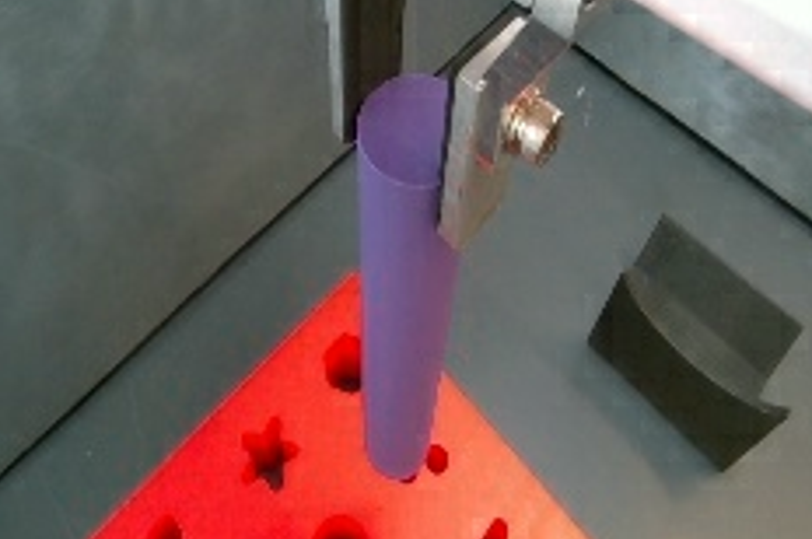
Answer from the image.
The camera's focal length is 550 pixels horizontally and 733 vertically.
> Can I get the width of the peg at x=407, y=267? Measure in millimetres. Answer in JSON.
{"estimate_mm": 29}
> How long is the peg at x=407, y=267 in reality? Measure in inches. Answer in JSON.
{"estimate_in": 6.2}
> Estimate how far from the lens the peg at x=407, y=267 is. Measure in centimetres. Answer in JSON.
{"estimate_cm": 16.4}
